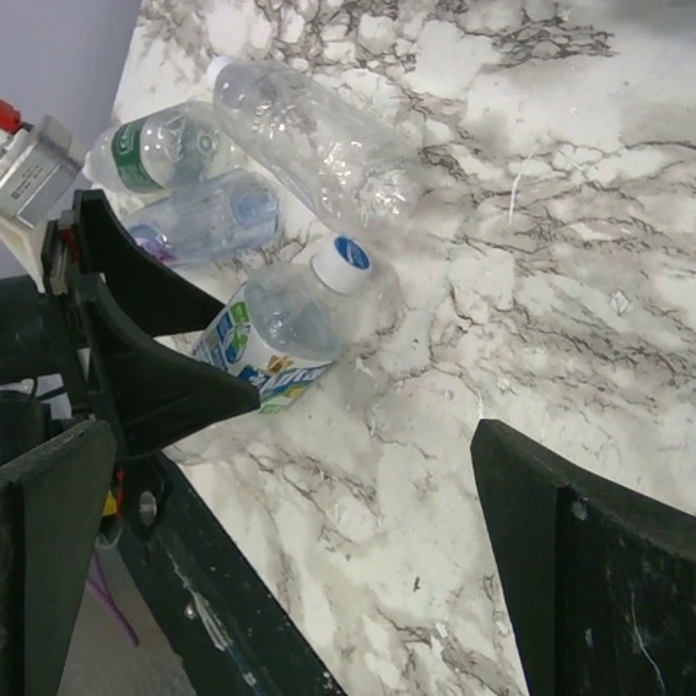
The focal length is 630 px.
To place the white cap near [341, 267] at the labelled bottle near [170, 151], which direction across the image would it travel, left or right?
left
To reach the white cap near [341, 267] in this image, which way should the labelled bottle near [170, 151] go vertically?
down
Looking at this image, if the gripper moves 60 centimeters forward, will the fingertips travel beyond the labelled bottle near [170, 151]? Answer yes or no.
yes
